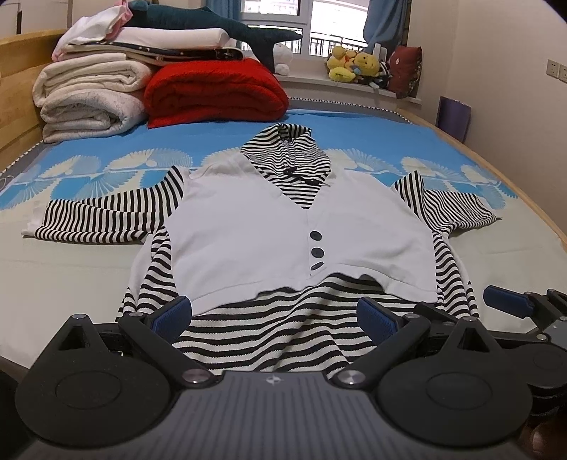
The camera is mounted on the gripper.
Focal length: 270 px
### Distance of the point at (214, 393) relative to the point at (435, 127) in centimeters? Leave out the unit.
151.5

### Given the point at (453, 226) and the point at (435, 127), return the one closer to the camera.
point at (453, 226)

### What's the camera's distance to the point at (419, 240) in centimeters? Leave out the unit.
44.9

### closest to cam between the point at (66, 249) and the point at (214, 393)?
point at (214, 393)

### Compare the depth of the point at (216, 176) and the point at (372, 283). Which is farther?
point at (216, 176)

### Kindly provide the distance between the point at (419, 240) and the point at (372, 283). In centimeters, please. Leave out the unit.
17.5

